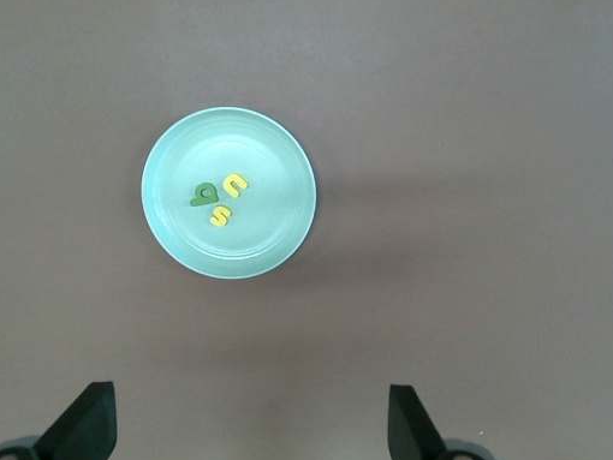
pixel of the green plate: [228, 160]
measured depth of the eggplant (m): No eggplant in view.
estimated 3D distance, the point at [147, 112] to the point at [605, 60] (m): 0.514
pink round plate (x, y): No pink round plate in this image.
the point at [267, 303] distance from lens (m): 0.578
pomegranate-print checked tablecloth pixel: Not in frame.
